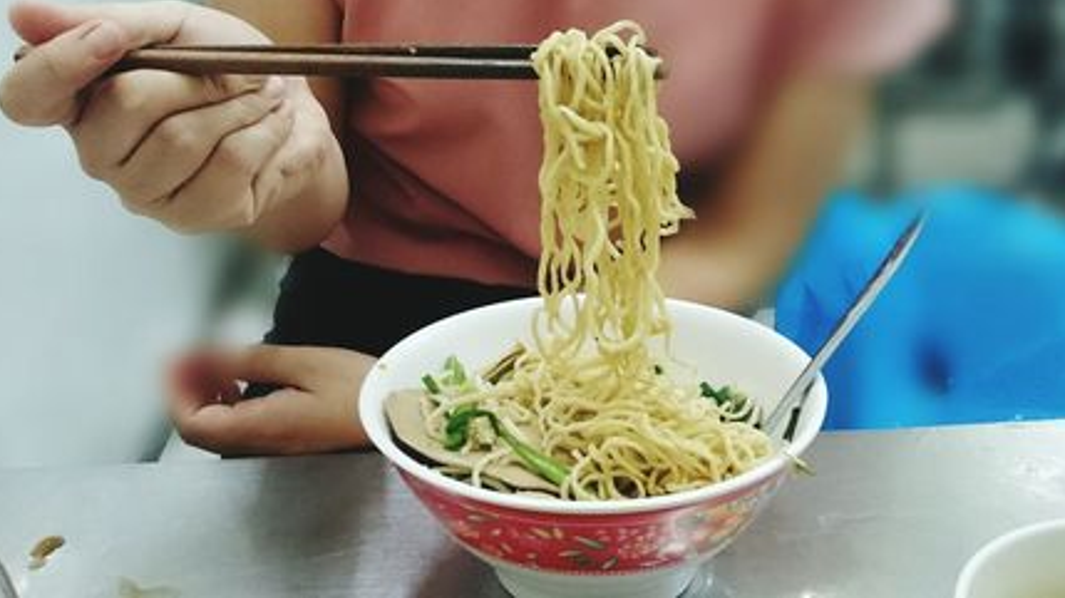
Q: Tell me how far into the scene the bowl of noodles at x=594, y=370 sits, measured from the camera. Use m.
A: I'd estimate 0.759 m.
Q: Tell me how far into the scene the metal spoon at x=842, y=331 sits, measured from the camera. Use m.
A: I'd estimate 0.718 m.
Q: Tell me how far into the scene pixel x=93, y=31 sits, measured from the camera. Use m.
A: I'd estimate 0.704 m.
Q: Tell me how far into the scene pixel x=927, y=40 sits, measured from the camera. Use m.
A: I'd estimate 0.984 m.
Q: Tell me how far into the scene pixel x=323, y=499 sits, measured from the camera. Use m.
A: I'd estimate 0.767 m.
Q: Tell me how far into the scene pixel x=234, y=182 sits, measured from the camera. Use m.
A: I'd estimate 0.794 m.
